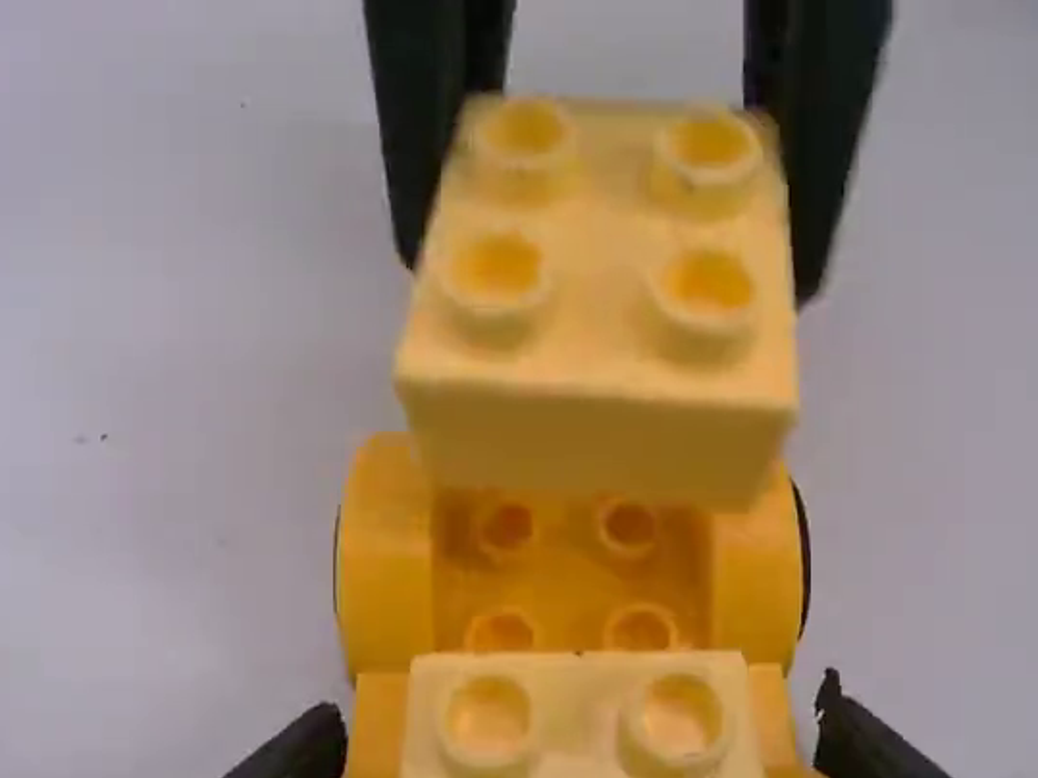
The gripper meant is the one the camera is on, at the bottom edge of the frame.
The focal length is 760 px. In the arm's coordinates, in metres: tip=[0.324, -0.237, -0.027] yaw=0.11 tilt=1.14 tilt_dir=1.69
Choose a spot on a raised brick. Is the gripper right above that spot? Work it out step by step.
Raised brick: at (599, 428)
Where the gripper would land: (584, 742)
Offset right in the image ~ 0.003 m
Offset up in the image ~ 0.010 m
Image right, in the arm's axes = (cos(yaw), sin(yaw)) = (cos(0.11), sin(0.11)) = (0.994, 0.110)
Image up, in the arm's axes = (-sin(yaw), cos(yaw)) = (-0.110, 0.994)
Move = offset right * image right + offset up * image up = 0.003 * (0.994, 0.110) + 0.010 * (-0.110, 0.994) = (0.002, 0.010) m
Target = tip + move = (0.324, -0.237) + (0.002, 0.010) = (0.326, -0.227) m
Distance to move = sqrt(0.002**2 + 0.010**2) = 0.010 m
Lined up (within 0.02 m)? 0.010 < 0.02, so yes
